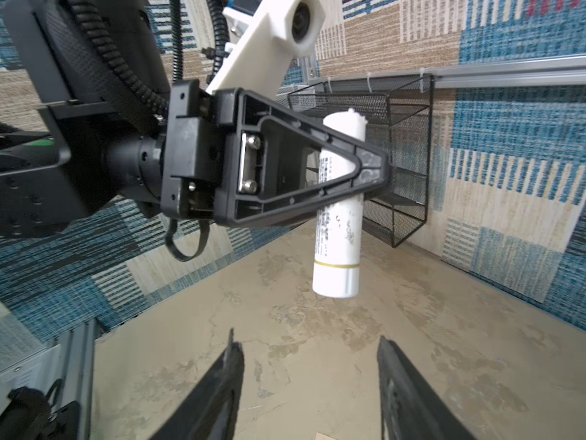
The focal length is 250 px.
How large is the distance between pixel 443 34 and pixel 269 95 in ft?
1.426

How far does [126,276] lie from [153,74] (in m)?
0.645

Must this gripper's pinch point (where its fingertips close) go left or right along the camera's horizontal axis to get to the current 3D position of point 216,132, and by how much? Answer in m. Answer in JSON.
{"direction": "left", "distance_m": 0.044}

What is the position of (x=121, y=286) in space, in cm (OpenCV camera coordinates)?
(-43.5, 16.0, 67.0)

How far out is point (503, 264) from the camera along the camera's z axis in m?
0.476

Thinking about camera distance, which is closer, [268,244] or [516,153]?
[516,153]

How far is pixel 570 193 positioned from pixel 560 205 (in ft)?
0.077

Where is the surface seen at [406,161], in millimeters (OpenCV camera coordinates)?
(278, -134, 581)

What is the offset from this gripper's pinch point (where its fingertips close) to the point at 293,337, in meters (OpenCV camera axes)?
(-0.004, 0.167, 0.395)

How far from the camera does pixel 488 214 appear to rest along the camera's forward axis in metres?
0.470

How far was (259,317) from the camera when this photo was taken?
0.549m

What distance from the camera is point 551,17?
0.303m

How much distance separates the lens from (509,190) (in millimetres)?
424

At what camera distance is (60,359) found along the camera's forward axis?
1.880 ft

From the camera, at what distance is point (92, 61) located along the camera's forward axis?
136mm

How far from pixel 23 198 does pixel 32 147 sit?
28mm

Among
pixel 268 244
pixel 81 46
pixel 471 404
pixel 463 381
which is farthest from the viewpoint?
pixel 268 244

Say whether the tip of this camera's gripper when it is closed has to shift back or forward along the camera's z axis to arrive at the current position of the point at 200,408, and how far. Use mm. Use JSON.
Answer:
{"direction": "back", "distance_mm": 29}

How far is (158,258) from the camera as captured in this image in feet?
2.277

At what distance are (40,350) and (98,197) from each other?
0.687 meters

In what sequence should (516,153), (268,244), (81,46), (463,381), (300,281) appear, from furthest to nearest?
(268,244)
(300,281)
(516,153)
(463,381)
(81,46)

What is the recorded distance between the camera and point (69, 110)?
0.147 metres

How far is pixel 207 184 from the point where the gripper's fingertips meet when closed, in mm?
90

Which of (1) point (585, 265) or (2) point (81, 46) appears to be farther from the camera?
(1) point (585, 265)

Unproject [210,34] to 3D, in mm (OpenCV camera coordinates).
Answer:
(-192, -408, 592)

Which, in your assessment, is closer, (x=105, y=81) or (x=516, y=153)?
(x=105, y=81)
